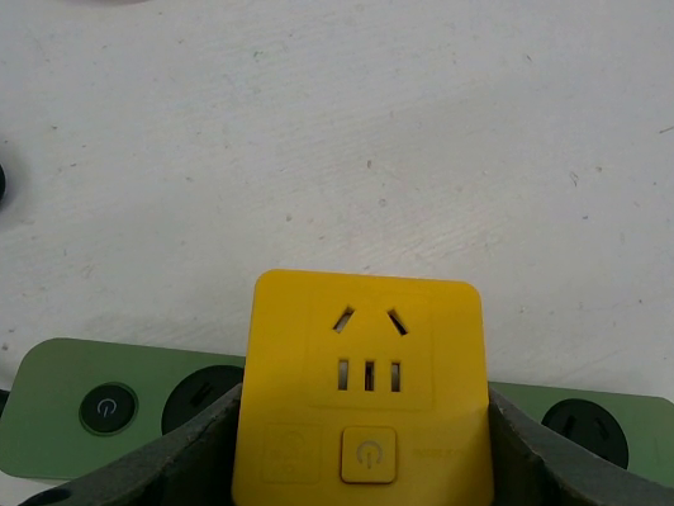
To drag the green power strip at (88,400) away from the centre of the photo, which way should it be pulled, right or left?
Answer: Left.
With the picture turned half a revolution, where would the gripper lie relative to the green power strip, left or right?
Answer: Left.
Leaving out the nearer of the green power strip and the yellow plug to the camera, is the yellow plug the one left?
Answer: No.
